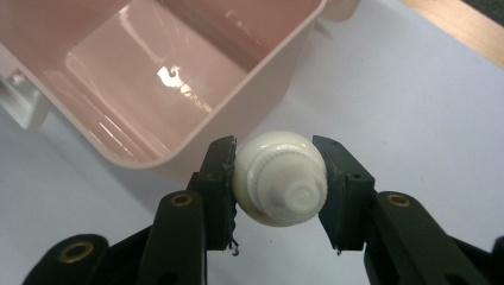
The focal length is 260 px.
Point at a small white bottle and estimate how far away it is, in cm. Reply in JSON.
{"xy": [278, 182], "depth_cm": 7.5}
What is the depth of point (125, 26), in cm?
28.4
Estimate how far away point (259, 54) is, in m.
0.268
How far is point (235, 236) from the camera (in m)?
0.232
